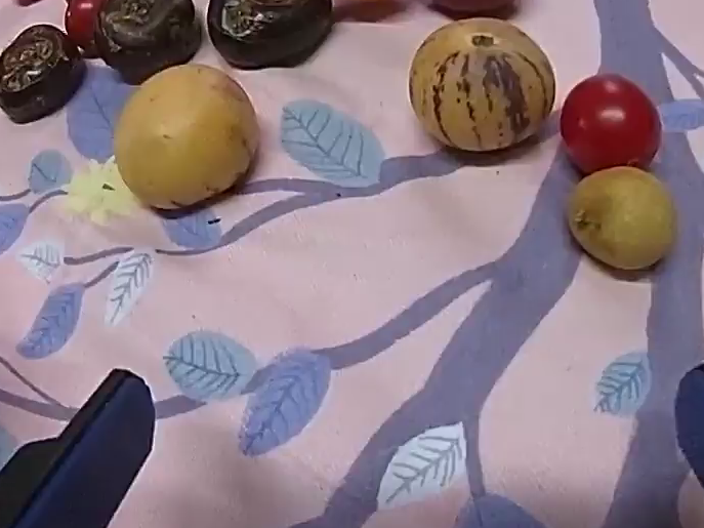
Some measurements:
Quick check: width of the striped melon-like fruit located at (479, 80)?
1. 0.041 meters 2. 0.026 meters
Answer: 1
Say how far the striped melon-like fruit located at (479, 80) is from the red tomato located at (610, 122).
1. 0.038 meters 2. 0.024 meters
Answer: 1
